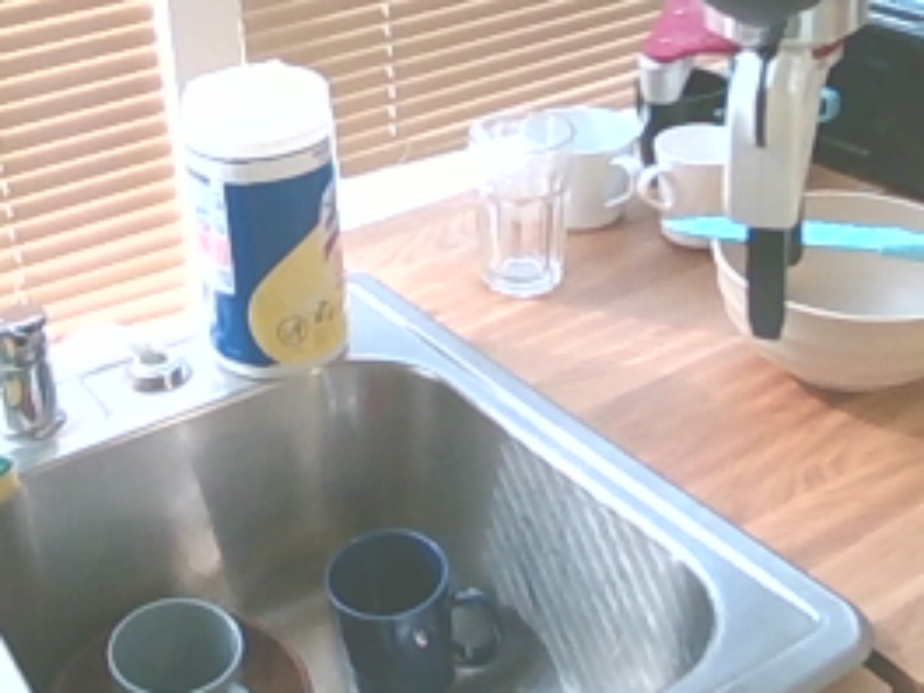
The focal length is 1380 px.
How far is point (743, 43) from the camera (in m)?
0.71
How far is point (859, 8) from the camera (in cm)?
70.9
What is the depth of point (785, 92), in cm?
66.9
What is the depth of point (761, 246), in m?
0.74
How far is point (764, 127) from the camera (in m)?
0.67
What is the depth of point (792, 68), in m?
0.69
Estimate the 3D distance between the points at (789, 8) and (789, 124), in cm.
10.8
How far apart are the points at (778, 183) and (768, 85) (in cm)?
4.8
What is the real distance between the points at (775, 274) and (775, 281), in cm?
0.5
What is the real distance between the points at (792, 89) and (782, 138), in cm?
2.4
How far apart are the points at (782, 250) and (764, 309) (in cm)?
4.4
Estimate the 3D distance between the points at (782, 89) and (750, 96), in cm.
2.2
